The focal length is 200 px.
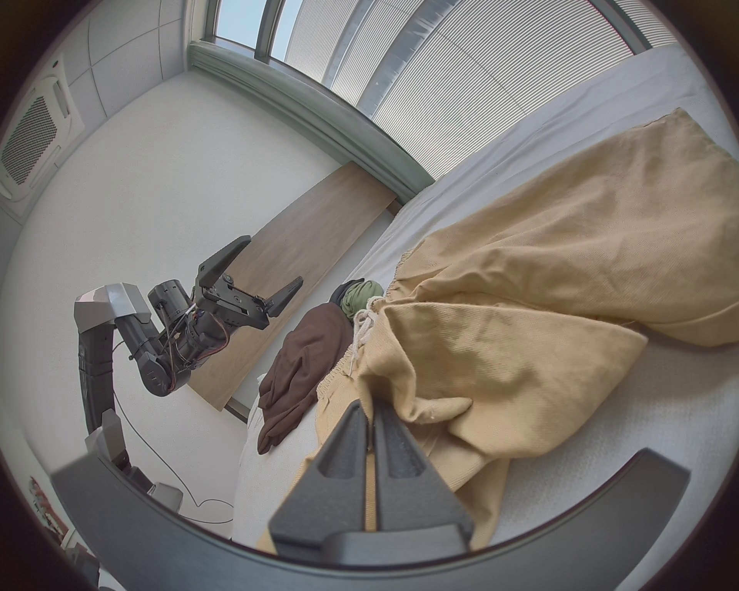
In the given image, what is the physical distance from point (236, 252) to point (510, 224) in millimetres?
274

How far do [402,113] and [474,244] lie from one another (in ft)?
3.80

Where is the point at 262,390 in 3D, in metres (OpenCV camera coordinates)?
(-0.245, 0.219, 0.401)

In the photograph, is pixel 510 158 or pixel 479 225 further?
pixel 510 158

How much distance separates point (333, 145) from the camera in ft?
3.55

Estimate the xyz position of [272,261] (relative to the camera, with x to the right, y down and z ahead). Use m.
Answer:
(-0.445, -0.161, 0.862)

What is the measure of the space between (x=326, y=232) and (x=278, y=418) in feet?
2.91

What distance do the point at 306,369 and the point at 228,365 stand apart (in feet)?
2.00

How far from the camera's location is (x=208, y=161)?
2.700 feet

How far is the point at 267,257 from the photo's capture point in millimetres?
855

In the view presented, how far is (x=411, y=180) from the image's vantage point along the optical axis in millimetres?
1065

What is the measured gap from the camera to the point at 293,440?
25.8cm

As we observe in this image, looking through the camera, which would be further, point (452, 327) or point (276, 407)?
point (276, 407)

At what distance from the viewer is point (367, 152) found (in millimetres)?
1032

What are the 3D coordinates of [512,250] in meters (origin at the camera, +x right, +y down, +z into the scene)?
(0.086, -0.027, 0.103)

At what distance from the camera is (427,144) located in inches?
36.81

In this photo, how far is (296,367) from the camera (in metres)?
0.37

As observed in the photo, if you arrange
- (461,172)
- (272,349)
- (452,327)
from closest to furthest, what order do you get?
(452,327) → (461,172) → (272,349)

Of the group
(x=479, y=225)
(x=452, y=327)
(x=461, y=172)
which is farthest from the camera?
(x=461, y=172)

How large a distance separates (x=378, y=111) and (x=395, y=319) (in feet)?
4.41

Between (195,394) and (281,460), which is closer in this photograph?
(281,460)

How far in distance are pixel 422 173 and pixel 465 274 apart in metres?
1.16

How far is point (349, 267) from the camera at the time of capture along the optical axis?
1023mm
